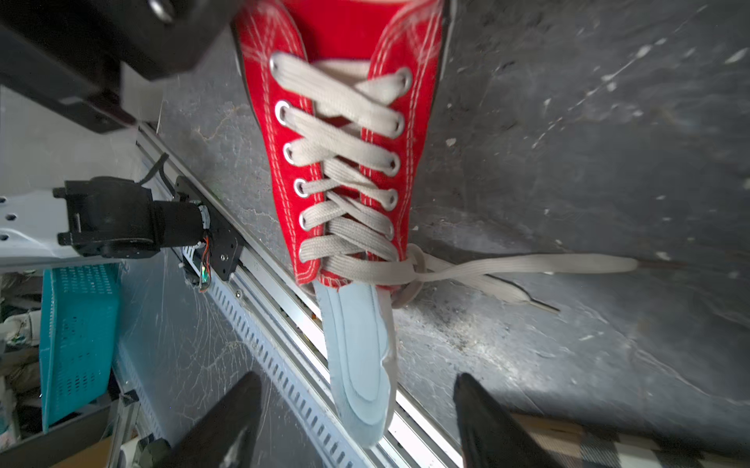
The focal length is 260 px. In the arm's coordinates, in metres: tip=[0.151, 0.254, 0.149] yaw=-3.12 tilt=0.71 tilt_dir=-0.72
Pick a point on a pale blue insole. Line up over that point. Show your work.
Pale blue insole: at (357, 357)
Spot straight below the gripper: (456, 299)
Gap right in the picture ≈ -0.025 m
Gap up in the picture ≈ -0.008 m
Picture right, in the arm's axes = (cos(yaw), sin(yaw)) = (cos(-3.12), sin(-3.12)) = (-1.000, -0.022)
Picture up, in the arm's axes = (-sin(yaw), cos(yaw)) = (0.022, -1.000)
Move = gap right · picture right + gap up · picture up = -0.025 · (-1.000, -0.022) + (-0.008) · (0.022, -1.000) = (0.025, 0.009) m
Target = tip + move = (0.151, 0.254) + (0.025, 0.009) = (0.176, 0.263) m
Length of the move = √(0.025² + 0.009²) = 0.027 m
Lined up already (within 0.02 m)? 0.027 ≥ 0.02, so no
